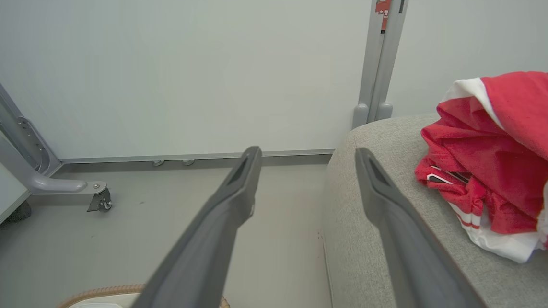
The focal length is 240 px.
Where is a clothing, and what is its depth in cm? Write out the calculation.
Pixel: (513, 163)
Endpoints: (510, 73), (510, 258)
Size in pixels = 258 - 73 = 185 px
Actual size: about 14.2 cm
Distance = focal length * actual size / size in pixels = 240 * 14.2 / 185 = 18.4 cm
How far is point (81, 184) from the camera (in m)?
0.621
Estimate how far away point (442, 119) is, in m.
0.241
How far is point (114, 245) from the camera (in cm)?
56.6
